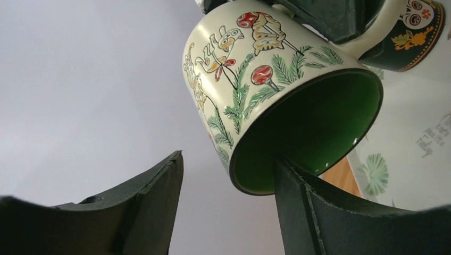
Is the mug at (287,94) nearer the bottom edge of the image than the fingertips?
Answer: no
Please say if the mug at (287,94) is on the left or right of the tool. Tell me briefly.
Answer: right
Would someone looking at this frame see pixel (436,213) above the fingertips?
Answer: no
